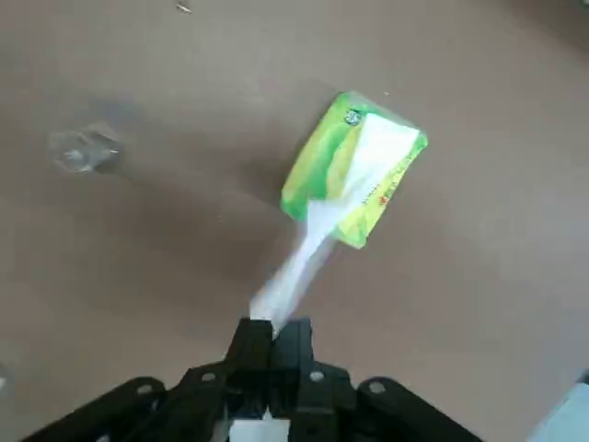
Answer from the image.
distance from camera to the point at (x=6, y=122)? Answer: 14.0 in.
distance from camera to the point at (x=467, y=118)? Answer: 15.4 in.
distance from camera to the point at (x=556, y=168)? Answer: 16.4 in.
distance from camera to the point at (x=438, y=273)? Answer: 17.7 in.
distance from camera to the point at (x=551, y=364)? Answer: 20.1 in.
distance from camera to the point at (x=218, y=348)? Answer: 18.0 in.
